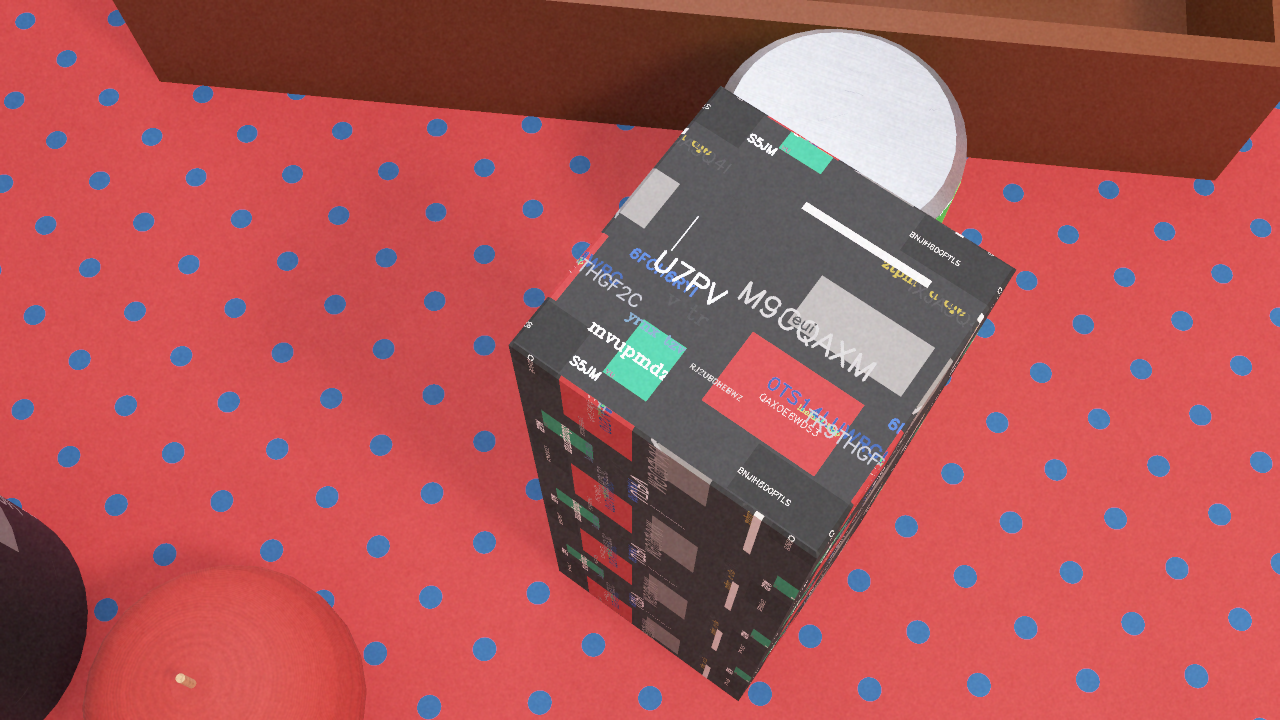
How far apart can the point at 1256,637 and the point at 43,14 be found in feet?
1.633

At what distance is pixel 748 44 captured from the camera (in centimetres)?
46.9

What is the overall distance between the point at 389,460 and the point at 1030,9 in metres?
0.300

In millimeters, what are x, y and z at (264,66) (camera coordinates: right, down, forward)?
(-139, -108, 514)

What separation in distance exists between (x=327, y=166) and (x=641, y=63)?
12.6 cm

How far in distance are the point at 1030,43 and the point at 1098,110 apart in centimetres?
4.8

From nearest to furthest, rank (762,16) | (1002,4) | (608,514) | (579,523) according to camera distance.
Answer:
(608,514) → (579,523) → (762,16) → (1002,4)

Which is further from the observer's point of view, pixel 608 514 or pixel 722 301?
pixel 608 514

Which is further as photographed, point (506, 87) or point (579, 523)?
point (506, 87)

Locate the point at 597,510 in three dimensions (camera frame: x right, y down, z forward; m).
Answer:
(-0.011, 0.038, 0.347)

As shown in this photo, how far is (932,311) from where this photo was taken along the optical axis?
276mm

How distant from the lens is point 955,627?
1.508 ft

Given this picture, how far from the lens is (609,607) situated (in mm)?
460

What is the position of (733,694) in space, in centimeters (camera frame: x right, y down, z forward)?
(3.0, 10.7, 44.5)

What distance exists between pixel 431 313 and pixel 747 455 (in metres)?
0.255

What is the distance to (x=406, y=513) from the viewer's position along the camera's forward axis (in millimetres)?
472

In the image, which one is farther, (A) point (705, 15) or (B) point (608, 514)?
(A) point (705, 15)

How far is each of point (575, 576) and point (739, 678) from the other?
6.8cm

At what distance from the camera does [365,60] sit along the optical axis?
50.3 centimetres

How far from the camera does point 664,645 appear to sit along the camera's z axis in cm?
45.2

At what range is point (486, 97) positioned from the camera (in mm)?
518

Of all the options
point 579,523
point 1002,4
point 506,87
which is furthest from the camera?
point 1002,4

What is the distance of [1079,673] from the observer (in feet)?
1.491
